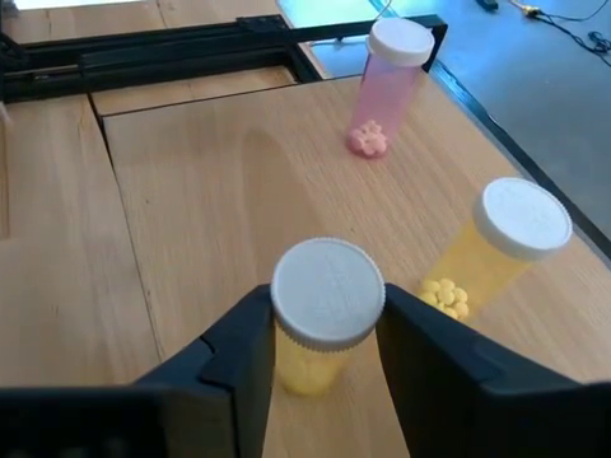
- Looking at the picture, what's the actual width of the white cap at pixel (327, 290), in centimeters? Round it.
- It measures about 3 cm.
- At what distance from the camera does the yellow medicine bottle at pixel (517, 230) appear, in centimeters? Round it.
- About 11 cm.
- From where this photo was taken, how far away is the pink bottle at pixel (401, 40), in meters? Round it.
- About 0.17 m.
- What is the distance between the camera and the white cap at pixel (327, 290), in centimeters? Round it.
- Around 10 cm.
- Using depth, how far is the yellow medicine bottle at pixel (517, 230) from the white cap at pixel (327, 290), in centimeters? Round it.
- 6 cm or so.
